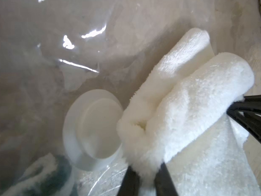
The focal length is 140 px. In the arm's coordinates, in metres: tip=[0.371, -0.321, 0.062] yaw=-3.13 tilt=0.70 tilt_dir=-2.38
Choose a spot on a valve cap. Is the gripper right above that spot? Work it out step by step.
Valve cap: pixel (94, 129)
Spot straight below the gripper: (121, 133)
Error right in the image ≈ -0.026 m
Error up in the image ≈ 0.008 m
Image right, in the arm's axes = (cos(yaw), sin(yaw)) = (cos(-3.13), sin(-3.13)) = (-1.000, -0.012)
Image up, in the arm's axes = (-sin(yaw), cos(yaw)) = (0.012, -1.000)
Move = error right × image right + error up × image up = -0.026 × (-1.000, -0.012) + 0.008 × (0.012, -1.000) = (0.026, -0.008) m
New position = tip + move = (0.371, -0.321) + (0.026, -0.008) = (0.397, -0.329) m
Distance to move = √(0.026² + (-0.008)²) = 0.027 m
Lined up (within 0.02 m)? 0.027 ≥ 0.02, so no
